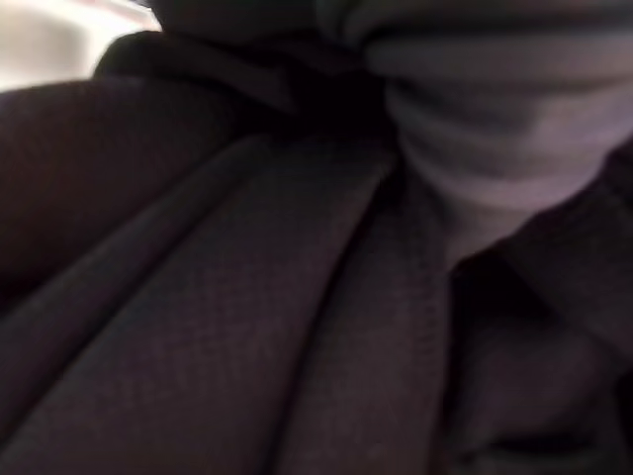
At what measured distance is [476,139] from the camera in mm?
76

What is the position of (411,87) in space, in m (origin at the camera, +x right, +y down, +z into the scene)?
(0.021, -0.042, 0.077)

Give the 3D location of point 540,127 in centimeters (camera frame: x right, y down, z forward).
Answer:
(4.7, -2.8, 6.8)

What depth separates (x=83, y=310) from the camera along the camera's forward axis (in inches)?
2.85

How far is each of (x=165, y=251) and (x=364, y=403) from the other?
0.061 m

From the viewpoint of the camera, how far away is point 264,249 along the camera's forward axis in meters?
0.069

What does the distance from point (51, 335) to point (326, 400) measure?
0.057 meters

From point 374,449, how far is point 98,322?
2.88 inches

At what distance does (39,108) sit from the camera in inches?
3.18

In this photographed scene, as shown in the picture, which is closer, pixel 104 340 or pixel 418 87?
pixel 104 340

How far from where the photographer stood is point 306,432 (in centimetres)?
7.6

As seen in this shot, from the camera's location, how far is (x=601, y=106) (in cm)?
6.4

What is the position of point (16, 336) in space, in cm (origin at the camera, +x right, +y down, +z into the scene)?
(-4.1, 1.1, 4.0)

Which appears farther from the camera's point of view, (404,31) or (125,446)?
(404,31)

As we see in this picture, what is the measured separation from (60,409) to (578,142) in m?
0.102

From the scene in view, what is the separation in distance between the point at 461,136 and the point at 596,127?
0.028 metres

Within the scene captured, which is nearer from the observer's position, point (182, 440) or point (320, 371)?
point (182, 440)

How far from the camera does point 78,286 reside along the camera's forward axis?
0.077 m

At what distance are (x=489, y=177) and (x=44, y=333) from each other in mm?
97

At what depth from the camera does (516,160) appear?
75 mm

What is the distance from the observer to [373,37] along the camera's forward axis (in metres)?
0.075
